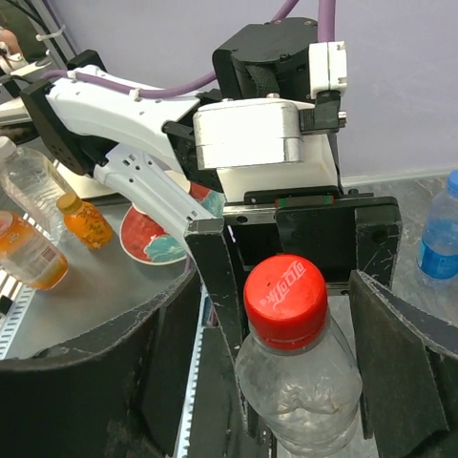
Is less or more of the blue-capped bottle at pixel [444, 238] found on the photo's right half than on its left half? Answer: More.
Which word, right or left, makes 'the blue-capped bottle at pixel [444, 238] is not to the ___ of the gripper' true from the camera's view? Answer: Left.
